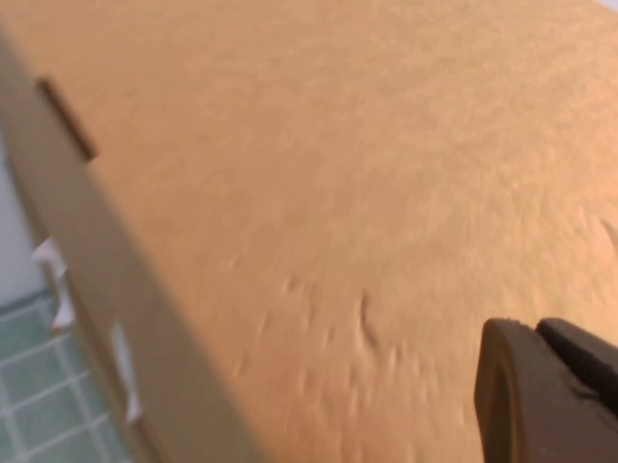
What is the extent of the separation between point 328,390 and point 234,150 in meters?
0.10

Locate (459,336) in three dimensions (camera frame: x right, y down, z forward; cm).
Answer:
(4.5, 2.9, 17.4)

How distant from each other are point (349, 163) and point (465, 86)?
0.08 m

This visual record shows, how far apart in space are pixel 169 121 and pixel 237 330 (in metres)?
0.10

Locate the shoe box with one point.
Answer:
(339,174)

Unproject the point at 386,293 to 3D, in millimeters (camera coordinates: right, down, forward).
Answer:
(25, 18, 182)

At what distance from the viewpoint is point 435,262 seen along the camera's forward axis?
0.19m

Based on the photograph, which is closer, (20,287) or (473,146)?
(473,146)

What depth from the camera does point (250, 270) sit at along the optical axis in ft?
0.60

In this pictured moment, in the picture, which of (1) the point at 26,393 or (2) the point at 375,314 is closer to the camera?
(2) the point at 375,314

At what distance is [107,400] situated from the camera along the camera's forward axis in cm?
46.8

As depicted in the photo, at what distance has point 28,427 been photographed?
456mm

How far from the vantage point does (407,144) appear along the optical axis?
0.763 ft

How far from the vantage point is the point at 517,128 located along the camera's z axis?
9.68 inches

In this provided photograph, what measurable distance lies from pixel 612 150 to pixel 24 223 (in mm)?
454

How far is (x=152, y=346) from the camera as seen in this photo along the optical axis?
22.7 centimetres

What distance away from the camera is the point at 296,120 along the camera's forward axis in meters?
0.24

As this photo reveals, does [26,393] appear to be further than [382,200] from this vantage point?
Yes
